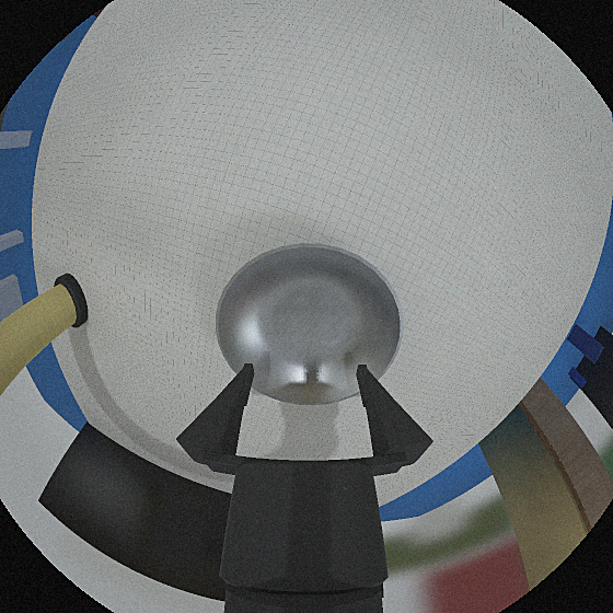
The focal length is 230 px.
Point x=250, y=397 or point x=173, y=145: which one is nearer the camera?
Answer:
Point x=173, y=145
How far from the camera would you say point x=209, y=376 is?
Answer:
10.5 inches
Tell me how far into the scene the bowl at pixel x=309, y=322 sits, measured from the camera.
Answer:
8.7 inches
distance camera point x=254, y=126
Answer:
5.8 inches
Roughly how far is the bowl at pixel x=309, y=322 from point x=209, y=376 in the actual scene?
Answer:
6.1 inches
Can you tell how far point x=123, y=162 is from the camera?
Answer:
6.0 inches
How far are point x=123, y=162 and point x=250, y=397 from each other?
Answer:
13.1 inches
